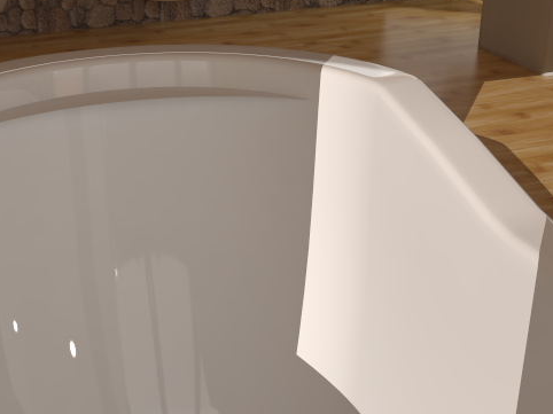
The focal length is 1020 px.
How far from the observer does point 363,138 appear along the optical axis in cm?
159

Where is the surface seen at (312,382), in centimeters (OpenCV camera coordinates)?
(6, 30, 172)

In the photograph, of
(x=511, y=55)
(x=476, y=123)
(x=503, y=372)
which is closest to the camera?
(x=503, y=372)

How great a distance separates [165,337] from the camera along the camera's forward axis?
1778 millimetres

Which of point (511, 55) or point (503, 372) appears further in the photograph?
point (511, 55)

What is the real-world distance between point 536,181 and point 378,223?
162 centimetres

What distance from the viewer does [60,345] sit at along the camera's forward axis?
169 cm

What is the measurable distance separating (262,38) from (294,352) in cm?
310

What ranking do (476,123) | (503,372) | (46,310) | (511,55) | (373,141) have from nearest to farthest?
1. (503,372)
2. (373,141)
3. (46,310)
4. (476,123)
5. (511,55)

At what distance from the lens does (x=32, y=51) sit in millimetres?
4445

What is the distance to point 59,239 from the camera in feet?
5.56

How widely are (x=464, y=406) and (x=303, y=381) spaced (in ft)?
1.31

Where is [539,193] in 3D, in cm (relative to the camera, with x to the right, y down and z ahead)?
(75, -4, 300)

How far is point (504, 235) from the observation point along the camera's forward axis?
1295 millimetres

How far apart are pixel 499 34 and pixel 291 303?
2903mm

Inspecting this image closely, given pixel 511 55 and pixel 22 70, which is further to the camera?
pixel 511 55

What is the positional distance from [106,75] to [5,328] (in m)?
0.45

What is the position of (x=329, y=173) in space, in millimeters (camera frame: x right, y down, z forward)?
(85, -53, 1661)

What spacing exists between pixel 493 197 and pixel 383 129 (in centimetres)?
24

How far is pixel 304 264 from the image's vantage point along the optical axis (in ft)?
5.66

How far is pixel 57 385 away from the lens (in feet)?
5.51

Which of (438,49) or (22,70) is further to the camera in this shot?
(438,49)

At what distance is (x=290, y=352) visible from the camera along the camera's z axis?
1.75 meters
